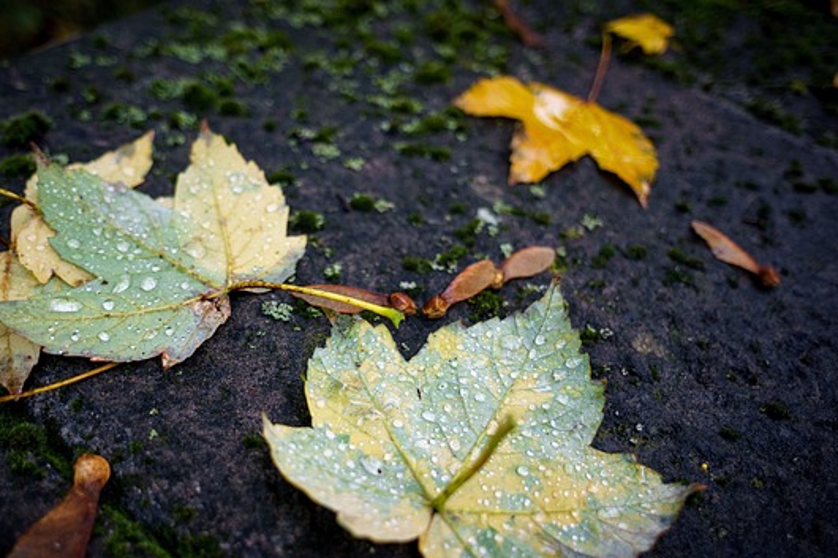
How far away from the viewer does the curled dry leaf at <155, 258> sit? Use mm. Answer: Around 170mm
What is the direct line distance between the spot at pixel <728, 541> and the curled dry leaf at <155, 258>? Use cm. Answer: Around 13.9cm
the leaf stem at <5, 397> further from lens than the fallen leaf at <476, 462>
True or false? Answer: True
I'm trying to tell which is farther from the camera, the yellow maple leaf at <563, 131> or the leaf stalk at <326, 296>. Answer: The yellow maple leaf
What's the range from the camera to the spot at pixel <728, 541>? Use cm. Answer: Around 15.3cm
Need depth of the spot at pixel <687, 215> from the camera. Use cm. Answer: Around 22.0cm
